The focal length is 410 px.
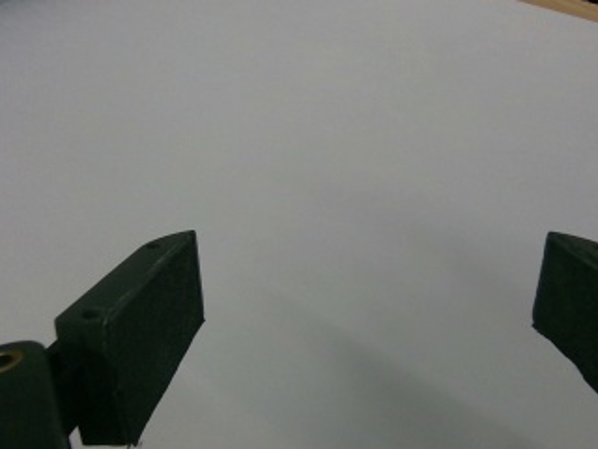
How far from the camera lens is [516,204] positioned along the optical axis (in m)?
0.187

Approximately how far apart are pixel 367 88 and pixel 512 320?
162 millimetres

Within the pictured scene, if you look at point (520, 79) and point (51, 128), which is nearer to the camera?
point (51, 128)

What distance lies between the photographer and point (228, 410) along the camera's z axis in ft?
0.439

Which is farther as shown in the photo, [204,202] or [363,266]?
[204,202]

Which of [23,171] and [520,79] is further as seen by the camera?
[520,79]

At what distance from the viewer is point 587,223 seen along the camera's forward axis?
178mm

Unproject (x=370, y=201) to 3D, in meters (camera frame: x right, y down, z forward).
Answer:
(0.034, -0.011, 0.190)

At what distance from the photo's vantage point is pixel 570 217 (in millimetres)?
181

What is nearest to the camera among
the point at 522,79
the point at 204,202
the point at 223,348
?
the point at 223,348

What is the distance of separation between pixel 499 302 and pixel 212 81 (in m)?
0.204

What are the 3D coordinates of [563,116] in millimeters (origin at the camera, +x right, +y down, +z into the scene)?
(158, -64, 229)

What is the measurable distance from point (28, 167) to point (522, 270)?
235 millimetres

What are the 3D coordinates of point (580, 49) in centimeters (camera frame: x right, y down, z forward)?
(20.5, -12.8, 27.9)

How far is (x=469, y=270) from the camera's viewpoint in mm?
164

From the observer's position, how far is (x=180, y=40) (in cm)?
28.7

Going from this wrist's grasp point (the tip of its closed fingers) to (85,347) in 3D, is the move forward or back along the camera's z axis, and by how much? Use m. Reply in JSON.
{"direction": "back", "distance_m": 0.049}

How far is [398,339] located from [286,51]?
0.693 feet

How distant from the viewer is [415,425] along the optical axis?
12.8cm

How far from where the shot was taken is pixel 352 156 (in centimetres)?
21.0

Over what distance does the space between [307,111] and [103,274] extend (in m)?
0.136

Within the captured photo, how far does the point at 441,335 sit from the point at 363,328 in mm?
29

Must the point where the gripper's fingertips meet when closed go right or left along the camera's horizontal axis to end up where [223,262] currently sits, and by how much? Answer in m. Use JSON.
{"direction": "left", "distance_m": 0.049}

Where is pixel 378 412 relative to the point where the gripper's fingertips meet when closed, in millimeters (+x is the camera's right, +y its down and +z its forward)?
(8, 55, 20)

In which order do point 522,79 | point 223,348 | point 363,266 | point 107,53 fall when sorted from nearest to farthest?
point 223,348, point 363,266, point 522,79, point 107,53

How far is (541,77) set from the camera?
0.256 m

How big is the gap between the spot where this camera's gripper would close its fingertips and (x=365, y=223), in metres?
0.072
